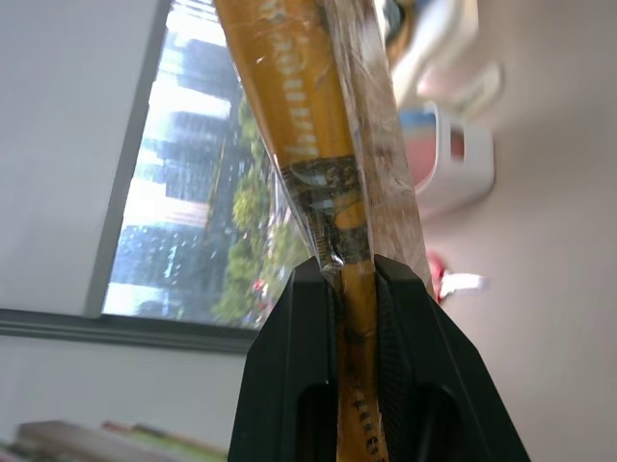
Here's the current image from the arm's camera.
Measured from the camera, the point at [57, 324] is 763 mm away.
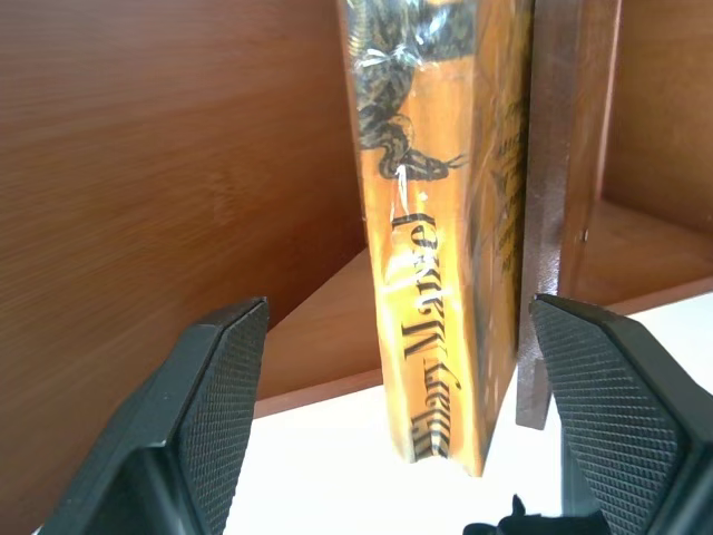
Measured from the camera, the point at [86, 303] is 156 mm away.
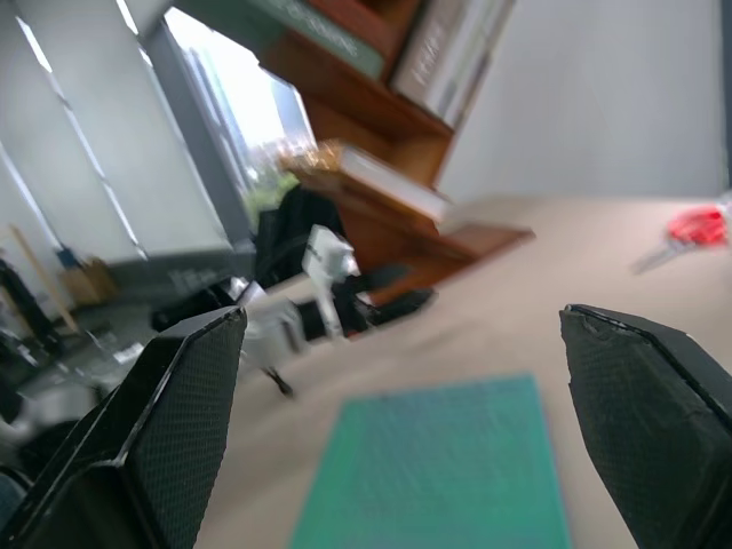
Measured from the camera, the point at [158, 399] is 63 mm away.
